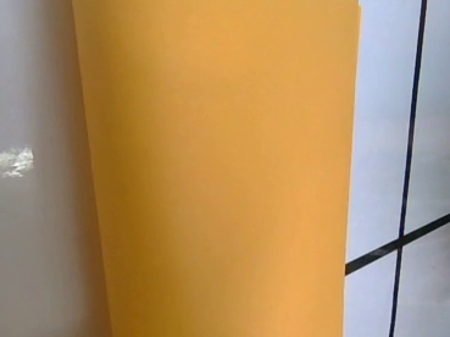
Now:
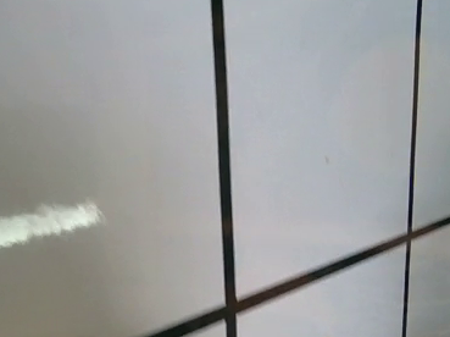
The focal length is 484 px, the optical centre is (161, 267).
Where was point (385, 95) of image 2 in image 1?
out of view
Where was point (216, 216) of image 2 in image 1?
out of view
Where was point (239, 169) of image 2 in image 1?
out of view
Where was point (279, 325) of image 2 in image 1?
out of view
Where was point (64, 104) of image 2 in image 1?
out of view
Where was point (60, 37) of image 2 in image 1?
out of view
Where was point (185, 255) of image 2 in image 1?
out of view
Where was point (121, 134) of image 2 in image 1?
out of view
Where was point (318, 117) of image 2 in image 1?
out of view
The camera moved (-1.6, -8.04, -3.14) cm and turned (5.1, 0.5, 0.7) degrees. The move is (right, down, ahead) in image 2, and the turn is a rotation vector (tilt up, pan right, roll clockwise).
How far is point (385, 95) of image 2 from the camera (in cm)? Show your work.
Match in image 1: out of view, so can't triangulate
Estimated depth ≈ 15.1 cm
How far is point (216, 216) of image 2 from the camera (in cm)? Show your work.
Match in image 1: out of view, so can't triangulate
Estimated depth ≈ 10.7 cm
